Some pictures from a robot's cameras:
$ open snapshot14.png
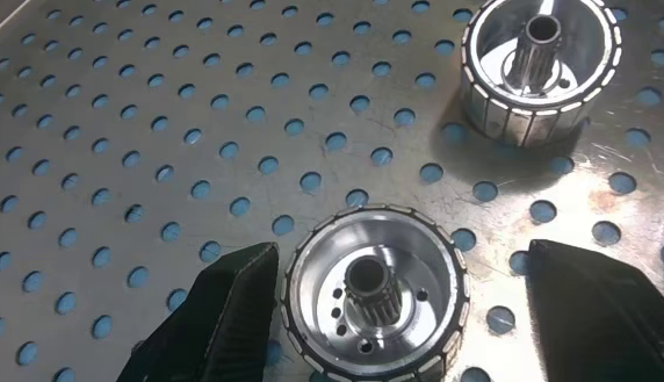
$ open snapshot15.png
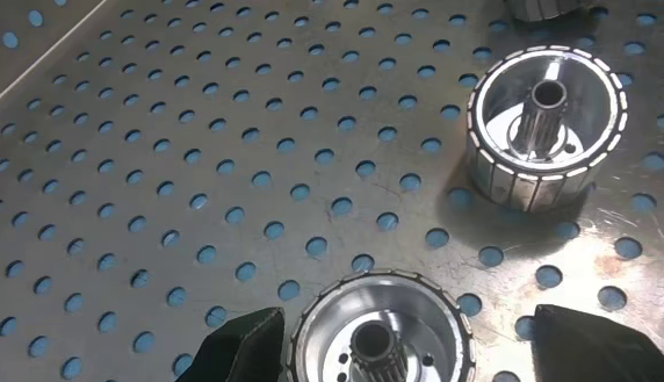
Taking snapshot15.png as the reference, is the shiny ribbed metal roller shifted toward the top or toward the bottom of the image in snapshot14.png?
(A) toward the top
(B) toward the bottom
A
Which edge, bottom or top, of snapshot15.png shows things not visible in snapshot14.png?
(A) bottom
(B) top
B
